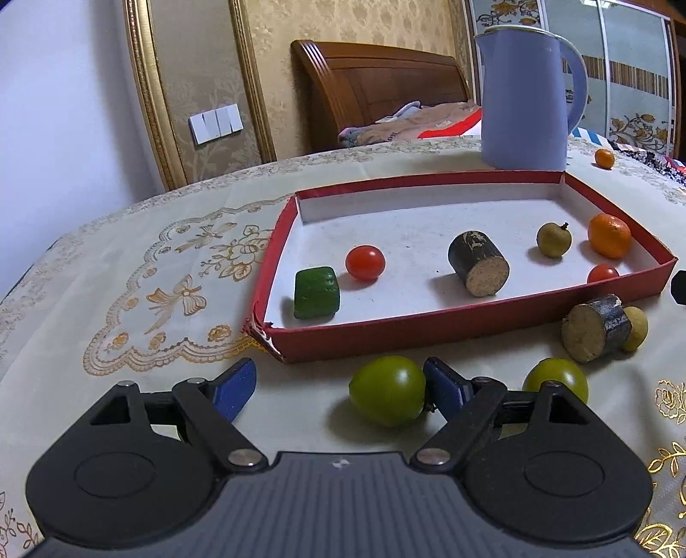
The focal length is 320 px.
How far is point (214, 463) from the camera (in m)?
0.060
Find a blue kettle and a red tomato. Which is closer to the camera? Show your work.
Blue kettle: pixel (527, 125), depth: about 36.5 cm
Red tomato: pixel (365, 262), depth: about 22.3 cm
Comparison: 22.3 < 36.5
Closer to the camera: red tomato
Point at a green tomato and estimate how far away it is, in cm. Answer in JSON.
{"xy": [386, 390], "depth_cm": 12.2}
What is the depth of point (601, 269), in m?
0.171
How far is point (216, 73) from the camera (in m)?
0.770
